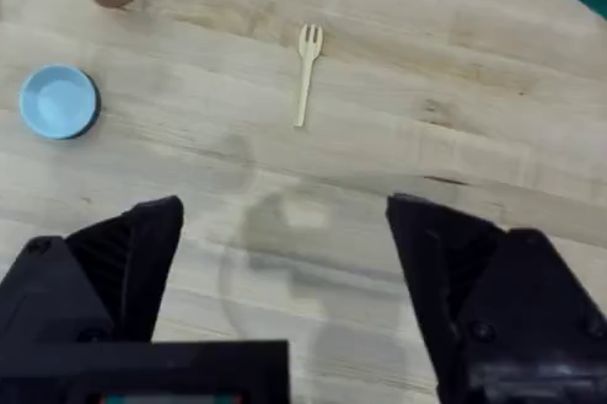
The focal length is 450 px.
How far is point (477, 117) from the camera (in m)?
0.498
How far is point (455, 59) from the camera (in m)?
0.499
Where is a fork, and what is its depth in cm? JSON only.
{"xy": [307, 70], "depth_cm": 48.9}
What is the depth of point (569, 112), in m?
0.501
